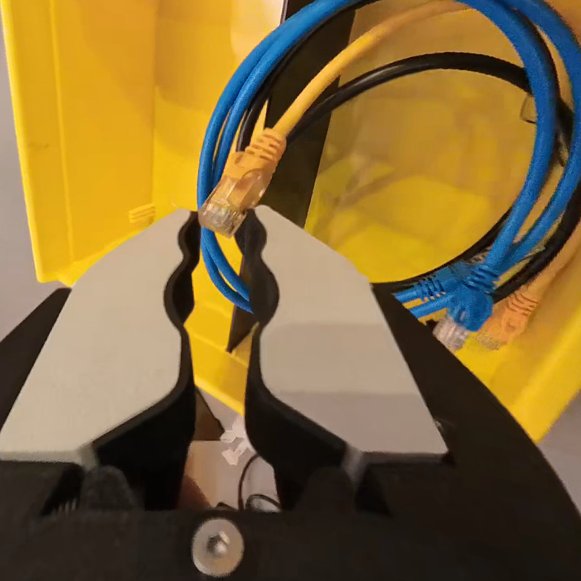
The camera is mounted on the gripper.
Estimate how far the spot at pixel [58, 5] lies from the spot at pixel [578, 175] in the physical scene. About 0.251m.
From the spot at pixel [438, 239], how far is the spot at pixel [505, 268]? About 0.053m.
I want to know how far the spot at pixel [58, 5] is from the camera. About 0.197m.
Let me know the depth of the spot at pixel [578, 175]. About 0.175m.
What is the distance between the camera and the spot at pixel [151, 297]? About 0.088m.
How far is the spot at pixel [438, 239] from where the picture was taken? About 0.248m.
